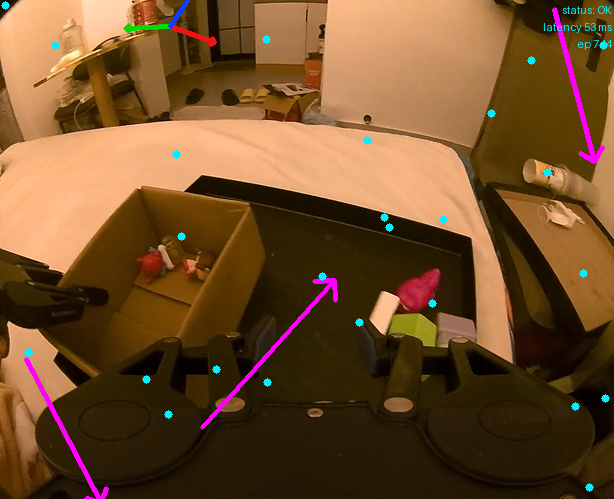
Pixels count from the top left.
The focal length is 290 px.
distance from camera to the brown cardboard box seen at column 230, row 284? 24.2 centimetres
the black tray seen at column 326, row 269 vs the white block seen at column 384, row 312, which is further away the black tray
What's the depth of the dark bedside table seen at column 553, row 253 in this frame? 41.2 centimetres
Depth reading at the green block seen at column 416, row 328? 24.6 centimetres
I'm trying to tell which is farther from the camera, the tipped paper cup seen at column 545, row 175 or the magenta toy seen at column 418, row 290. the tipped paper cup
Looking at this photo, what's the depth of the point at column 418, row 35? 103.9 centimetres
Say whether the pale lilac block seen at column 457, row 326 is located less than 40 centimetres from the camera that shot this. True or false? true
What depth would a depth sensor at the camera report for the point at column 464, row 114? 131.2 centimetres
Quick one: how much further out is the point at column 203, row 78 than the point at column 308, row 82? 36.8 centimetres
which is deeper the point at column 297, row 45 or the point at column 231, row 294 the point at column 297, row 45
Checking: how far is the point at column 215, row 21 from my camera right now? 227.5 centimetres
